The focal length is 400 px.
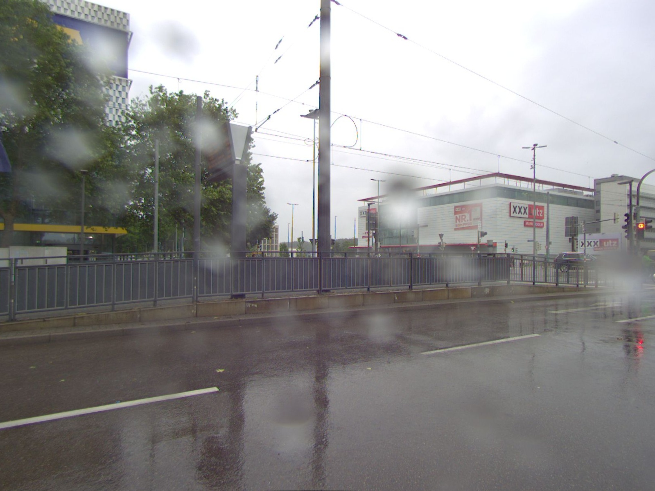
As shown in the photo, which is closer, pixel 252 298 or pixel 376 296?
pixel 252 298

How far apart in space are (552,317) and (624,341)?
932 centimetres

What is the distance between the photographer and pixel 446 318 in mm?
11390

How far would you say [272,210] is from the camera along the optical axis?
6028cm

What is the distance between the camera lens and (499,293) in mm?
12373

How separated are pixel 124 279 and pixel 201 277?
1362 millimetres

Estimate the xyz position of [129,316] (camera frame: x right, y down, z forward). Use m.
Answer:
(-3.48, 1.20, 6.97)

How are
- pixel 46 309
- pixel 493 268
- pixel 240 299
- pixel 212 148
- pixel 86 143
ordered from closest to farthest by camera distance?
pixel 46 309, pixel 240 299, pixel 212 148, pixel 493 268, pixel 86 143

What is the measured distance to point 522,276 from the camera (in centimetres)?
1378

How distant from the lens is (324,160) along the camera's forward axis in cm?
975

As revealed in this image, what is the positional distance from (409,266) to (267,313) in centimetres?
444

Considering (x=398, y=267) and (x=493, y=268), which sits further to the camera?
(x=493, y=268)

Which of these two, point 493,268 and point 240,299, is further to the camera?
point 493,268

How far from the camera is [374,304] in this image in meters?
9.39

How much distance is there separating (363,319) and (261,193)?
31694 millimetres

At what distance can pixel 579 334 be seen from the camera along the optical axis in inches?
620

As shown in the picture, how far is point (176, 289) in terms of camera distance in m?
7.49

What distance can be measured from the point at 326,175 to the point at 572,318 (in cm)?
1173

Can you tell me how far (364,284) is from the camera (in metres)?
10.3

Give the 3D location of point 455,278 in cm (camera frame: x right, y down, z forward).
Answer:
(370, 90, 1182)

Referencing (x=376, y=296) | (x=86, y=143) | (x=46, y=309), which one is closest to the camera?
(x=46, y=309)

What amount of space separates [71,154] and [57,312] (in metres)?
31.4

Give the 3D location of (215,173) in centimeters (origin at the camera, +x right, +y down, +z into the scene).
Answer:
(-261, -159, 925)
